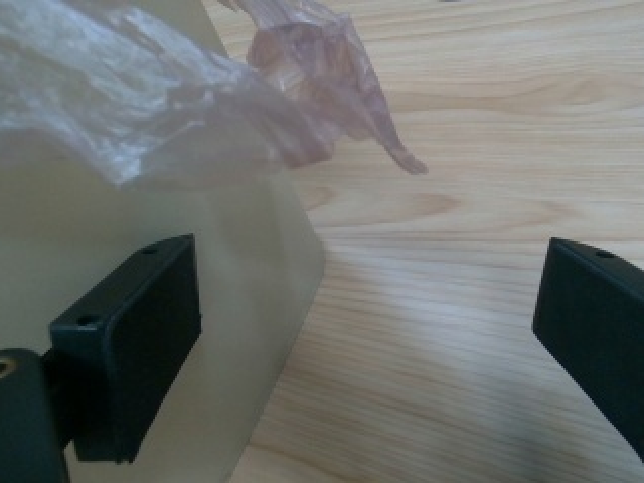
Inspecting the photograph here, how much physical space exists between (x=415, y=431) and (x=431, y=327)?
0.031 meters

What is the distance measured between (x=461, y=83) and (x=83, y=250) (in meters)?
0.173

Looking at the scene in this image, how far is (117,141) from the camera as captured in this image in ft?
0.242

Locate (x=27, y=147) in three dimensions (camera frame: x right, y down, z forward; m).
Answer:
(-0.046, -0.015, 0.068)

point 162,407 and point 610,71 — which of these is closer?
point 162,407

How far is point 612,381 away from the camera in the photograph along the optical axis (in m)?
0.075

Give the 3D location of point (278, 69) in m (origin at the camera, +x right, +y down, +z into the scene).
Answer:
(-0.009, -0.038, 0.096)

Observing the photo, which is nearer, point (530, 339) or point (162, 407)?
point (162, 407)

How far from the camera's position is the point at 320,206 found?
0.587 feet

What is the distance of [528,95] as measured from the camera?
0.176 meters

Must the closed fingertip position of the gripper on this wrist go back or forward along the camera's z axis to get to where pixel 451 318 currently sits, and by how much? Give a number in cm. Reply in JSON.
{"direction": "forward", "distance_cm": 2.0}

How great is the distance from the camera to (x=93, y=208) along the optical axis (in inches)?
3.10

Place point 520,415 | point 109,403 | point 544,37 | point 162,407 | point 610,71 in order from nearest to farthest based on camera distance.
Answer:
1. point 109,403
2. point 162,407
3. point 520,415
4. point 610,71
5. point 544,37

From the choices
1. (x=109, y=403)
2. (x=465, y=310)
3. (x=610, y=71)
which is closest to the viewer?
(x=109, y=403)

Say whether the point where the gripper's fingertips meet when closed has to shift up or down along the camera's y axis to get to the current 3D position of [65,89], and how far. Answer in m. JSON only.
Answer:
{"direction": "up", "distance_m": 0.031}

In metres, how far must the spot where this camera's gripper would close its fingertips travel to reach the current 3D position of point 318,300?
0.043

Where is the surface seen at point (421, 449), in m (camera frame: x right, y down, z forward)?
(0.026, 0.055, 0.114)

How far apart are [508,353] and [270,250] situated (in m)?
0.072

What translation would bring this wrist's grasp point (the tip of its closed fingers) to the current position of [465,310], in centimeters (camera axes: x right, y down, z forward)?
(3.4, 1.5, 2.0)

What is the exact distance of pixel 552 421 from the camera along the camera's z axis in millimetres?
108

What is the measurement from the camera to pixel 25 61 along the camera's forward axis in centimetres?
6.7

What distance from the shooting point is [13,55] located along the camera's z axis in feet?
0.217

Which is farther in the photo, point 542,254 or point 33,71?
point 542,254

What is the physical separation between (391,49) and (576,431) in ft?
0.639

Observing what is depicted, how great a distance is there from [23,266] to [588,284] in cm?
9.8

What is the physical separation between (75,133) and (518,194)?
0.439 feet

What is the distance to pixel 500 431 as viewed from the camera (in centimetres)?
11.0
